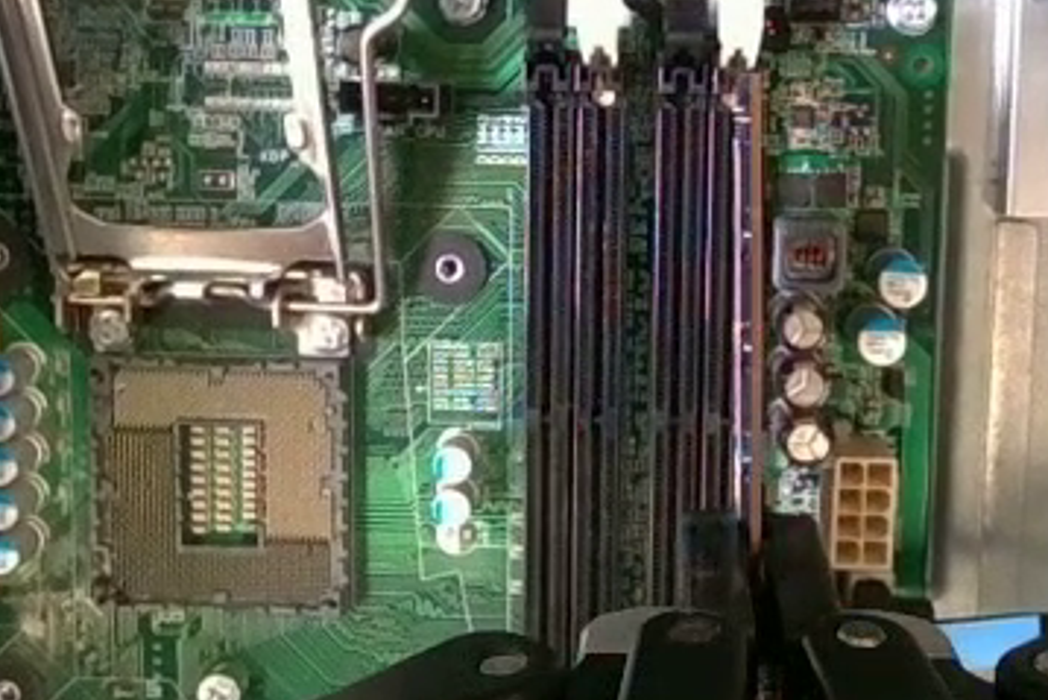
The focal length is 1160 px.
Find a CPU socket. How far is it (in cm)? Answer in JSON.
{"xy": [226, 484], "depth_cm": 19.2}
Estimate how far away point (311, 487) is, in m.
0.190
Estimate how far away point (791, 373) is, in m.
0.181
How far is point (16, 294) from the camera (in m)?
0.189
